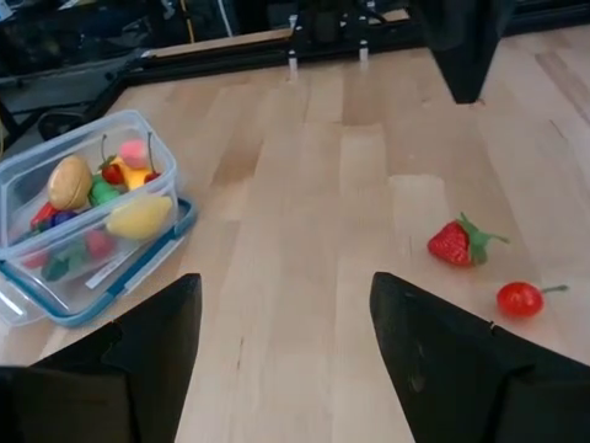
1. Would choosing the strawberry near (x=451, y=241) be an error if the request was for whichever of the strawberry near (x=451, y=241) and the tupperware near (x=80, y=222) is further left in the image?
Yes
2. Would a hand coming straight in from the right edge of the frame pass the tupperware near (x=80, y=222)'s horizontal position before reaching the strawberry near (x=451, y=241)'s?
No
